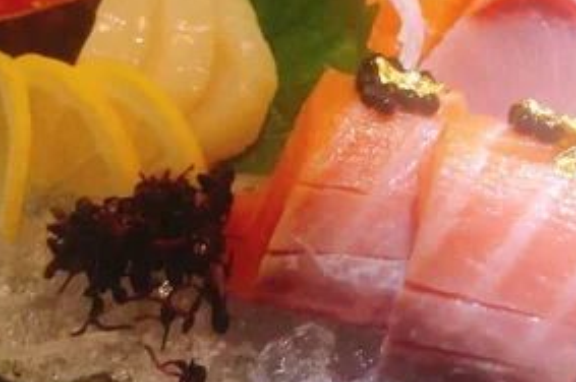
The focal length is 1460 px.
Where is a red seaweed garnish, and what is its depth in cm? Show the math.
Pixel: (151, 255)
Opposite edges: (55, 212), (226, 295)
Size in the image = √((226 − 55)² + (295 − 212)²) = 190 px
Real size ≈ 3.4 cm
Depth = focal length × real size / size in the image = 1460 × 3.4 / 190 = 26.1 cm
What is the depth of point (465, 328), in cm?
24.1
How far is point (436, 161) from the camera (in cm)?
25.2
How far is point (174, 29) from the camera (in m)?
0.297
